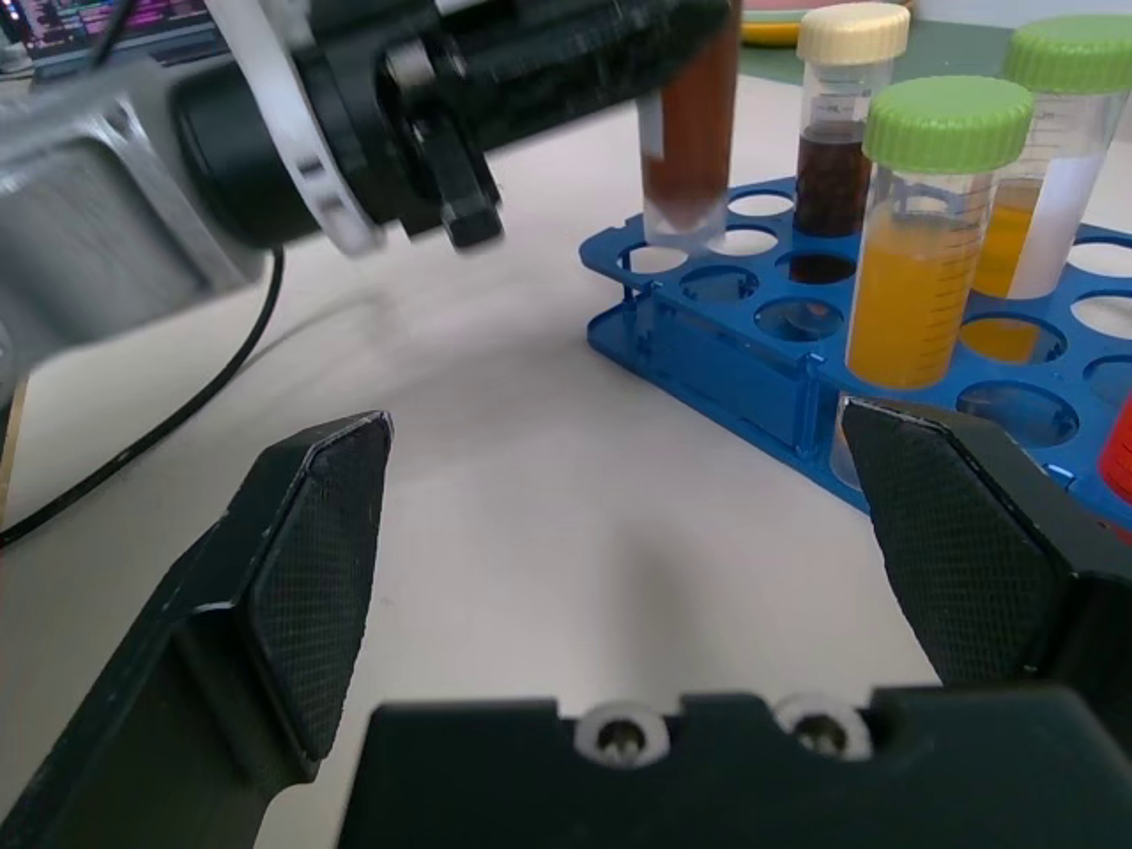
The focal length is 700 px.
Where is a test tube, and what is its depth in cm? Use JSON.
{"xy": [690, 115], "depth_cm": 21.7}
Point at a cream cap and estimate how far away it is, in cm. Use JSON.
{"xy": [851, 34], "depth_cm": 21.9}
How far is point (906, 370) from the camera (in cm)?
18.7
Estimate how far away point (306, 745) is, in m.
0.07
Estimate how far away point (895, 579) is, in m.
0.09
